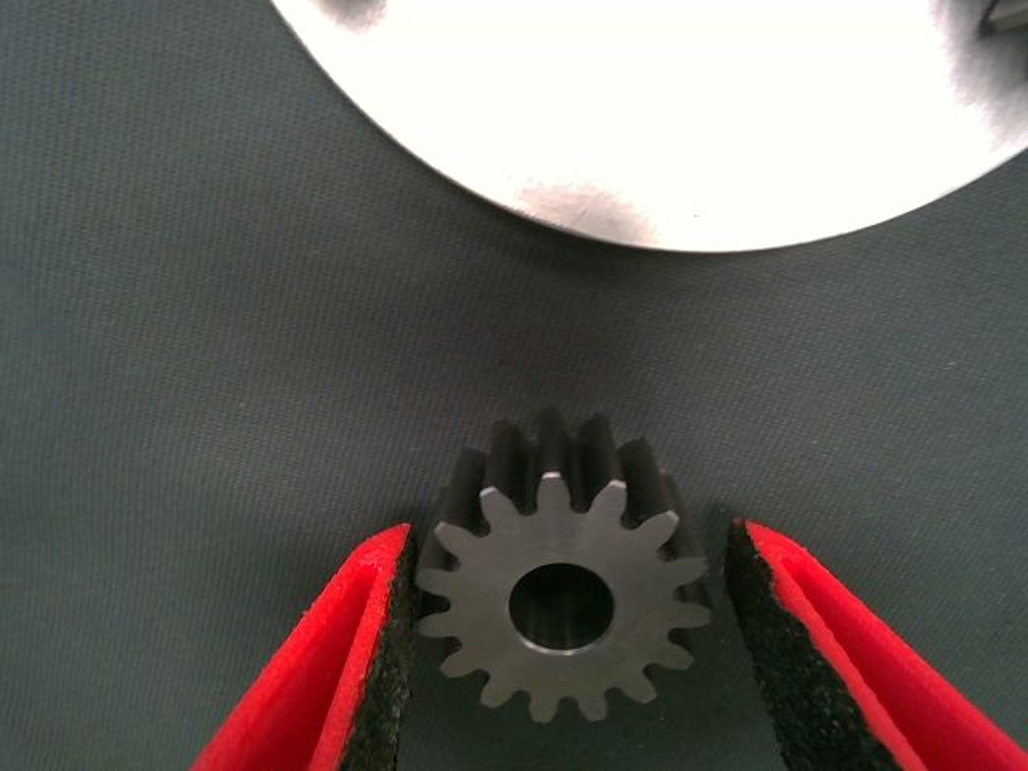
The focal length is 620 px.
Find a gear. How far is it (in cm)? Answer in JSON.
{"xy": [569, 595], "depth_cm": 9.4}
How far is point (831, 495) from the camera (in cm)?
11.0
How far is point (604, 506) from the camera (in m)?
0.08
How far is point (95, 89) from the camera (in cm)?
9.6
